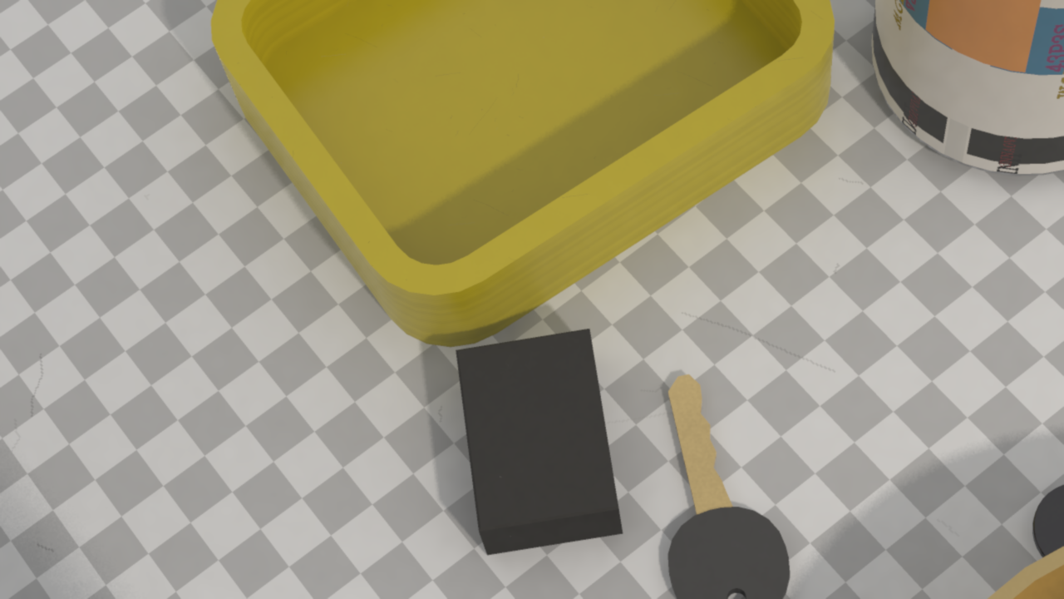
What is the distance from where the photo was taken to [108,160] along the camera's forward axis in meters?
0.479

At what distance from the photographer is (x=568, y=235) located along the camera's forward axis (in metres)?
0.433

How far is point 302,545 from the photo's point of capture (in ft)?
1.415

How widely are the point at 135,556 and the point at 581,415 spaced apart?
0.332ft

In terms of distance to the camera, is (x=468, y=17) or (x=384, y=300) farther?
(x=468, y=17)

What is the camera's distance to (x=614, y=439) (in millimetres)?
435

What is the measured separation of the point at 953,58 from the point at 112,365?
196 mm

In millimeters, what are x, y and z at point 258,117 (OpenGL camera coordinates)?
(-62, 41, -456)

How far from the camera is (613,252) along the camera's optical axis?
45.2 cm

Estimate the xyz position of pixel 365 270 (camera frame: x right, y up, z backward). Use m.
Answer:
(-0.037, 0.006, -0.444)

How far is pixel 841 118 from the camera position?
1.525 feet

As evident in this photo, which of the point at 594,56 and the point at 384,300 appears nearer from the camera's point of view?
the point at 384,300

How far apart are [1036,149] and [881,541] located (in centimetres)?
9.2

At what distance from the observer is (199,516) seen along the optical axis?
436mm

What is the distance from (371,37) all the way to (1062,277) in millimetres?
170

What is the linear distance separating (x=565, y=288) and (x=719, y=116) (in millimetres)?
51

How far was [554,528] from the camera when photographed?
41.7 cm

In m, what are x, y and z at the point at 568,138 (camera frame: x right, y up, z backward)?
(0.009, 0.037, -0.466)

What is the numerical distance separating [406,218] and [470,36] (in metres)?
0.050

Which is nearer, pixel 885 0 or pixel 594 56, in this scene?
pixel 885 0

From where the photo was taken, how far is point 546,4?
48.3 cm
